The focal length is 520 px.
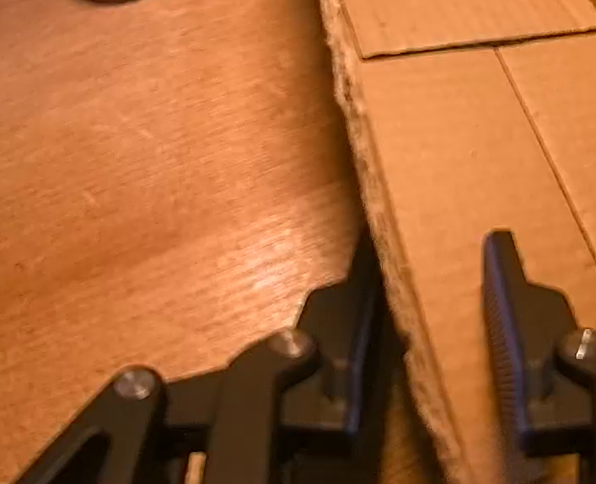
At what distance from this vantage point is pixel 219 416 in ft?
0.24

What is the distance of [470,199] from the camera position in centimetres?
14.2

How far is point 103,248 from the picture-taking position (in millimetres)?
141

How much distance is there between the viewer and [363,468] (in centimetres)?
11.5

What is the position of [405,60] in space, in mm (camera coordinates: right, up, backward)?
(36, 62, -166)

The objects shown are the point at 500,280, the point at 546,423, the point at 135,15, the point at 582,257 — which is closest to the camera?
the point at 546,423

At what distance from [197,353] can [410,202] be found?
0.234 feet

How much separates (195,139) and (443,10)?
10.4 centimetres

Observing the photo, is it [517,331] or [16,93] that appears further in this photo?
[16,93]

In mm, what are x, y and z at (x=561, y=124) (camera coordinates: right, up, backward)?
(86, 37, -151)

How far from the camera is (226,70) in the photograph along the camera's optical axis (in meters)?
0.17

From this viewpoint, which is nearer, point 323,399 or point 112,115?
point 323,399

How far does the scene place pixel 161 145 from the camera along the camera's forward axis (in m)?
0.16

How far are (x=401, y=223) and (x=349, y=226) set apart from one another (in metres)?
0.01

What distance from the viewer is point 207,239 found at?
0.465 feet

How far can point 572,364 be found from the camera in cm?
7.2

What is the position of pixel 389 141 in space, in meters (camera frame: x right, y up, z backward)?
(0.028, 0.030, -0.152)

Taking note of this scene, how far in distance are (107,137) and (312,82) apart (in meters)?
0.07

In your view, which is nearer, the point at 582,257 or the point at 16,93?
the point at 582,257

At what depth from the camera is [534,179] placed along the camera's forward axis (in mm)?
143

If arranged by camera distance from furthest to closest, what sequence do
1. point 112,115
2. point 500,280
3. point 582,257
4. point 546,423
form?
point 112,115 > point 582,257 > point 500,280 > point 546,423

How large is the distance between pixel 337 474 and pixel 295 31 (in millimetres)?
144

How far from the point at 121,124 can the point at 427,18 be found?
115 millimetres
